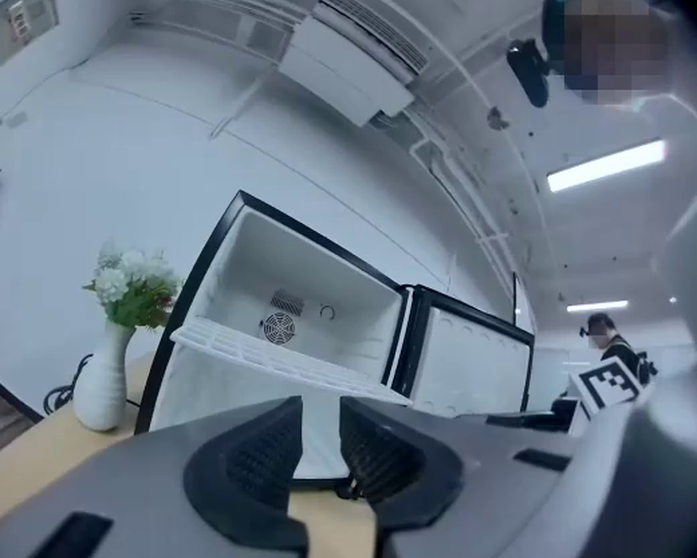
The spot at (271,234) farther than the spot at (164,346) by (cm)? 14.3 centimeters
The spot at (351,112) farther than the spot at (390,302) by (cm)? 100.8 centimeters
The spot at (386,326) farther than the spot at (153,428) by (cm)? 27.8 centimeters
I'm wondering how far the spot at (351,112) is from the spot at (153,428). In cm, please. 209.5 centimeters
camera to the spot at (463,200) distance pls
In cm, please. 190.6 centimeters
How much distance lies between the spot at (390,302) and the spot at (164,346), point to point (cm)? 42.8 centimeters
